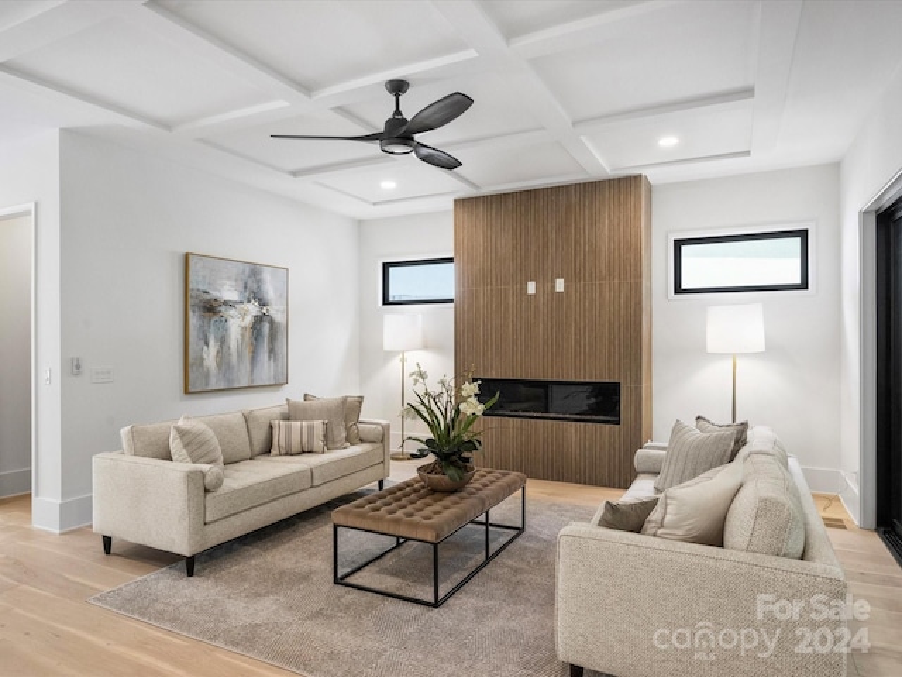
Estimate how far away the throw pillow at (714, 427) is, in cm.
322.1
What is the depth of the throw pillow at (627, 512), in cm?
221.7
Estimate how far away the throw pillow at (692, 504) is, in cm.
207.6
